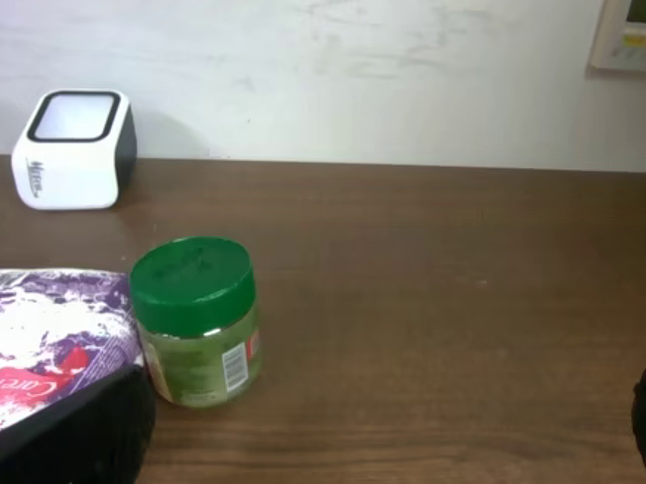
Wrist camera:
If you scanned the image starting at its right edge, which would you reach last, the purple-and-white packet at 27,329 or the green-capped jar?
The purple-and-white packet
Turning the image 90 degrees clockwise, in which half would the green-capped jar land, top or bottom?
Top
